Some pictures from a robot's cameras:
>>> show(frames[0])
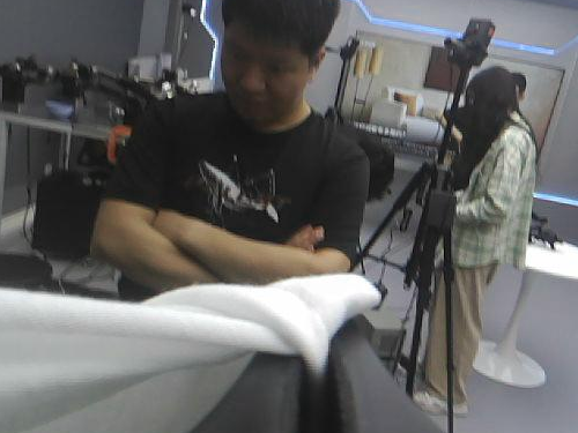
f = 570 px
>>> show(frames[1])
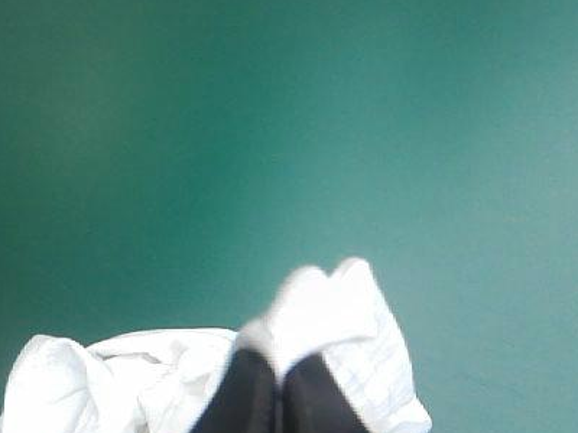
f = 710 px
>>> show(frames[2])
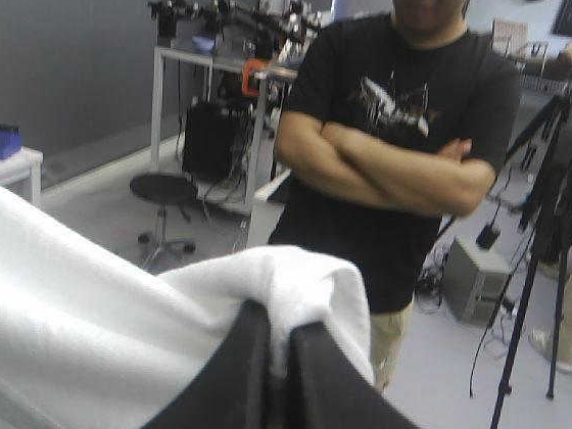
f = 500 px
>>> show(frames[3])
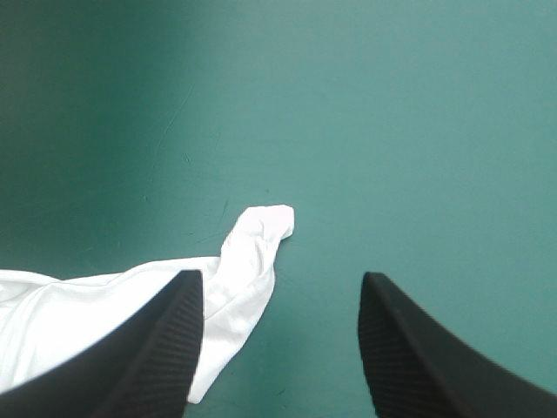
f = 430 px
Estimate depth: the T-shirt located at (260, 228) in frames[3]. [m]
around 0.35 m
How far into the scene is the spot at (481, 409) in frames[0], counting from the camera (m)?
around 2.63 m
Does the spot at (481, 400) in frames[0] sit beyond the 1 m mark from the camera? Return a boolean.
true
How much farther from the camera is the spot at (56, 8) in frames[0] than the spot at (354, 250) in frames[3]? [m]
3.43 m
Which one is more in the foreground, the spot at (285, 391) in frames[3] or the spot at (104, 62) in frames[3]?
the spot at (285, 391) in frames[3]
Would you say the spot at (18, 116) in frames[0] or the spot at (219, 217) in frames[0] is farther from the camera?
the spot at (18, 116) in frames[0]
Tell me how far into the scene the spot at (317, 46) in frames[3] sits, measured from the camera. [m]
around 0.40 m
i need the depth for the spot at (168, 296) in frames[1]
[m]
around 0.46 m
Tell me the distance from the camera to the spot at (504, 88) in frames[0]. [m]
around 2.15 m
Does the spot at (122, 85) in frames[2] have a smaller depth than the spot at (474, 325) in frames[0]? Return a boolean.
false
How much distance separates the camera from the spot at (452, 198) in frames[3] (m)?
around 0.37 m
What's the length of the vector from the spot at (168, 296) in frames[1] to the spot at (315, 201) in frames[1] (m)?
around 0.12 m
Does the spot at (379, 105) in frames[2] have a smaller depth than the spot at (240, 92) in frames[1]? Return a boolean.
false
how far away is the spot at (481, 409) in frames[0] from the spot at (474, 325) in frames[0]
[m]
around 0.55 m
